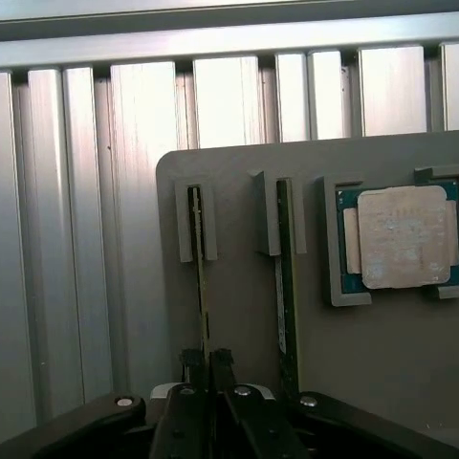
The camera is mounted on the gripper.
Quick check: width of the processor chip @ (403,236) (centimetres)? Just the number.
4.0
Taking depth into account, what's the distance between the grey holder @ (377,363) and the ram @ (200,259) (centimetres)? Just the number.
10.1
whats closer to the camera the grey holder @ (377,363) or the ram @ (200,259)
ram
